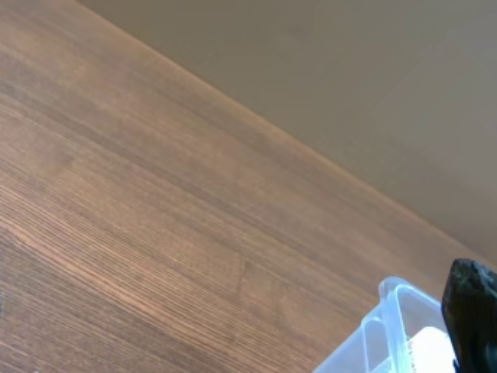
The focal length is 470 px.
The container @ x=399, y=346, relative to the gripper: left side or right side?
right
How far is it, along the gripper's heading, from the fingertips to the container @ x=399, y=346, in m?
0.10
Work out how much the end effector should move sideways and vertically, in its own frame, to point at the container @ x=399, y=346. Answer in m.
right: 0.09, then down: 0.14
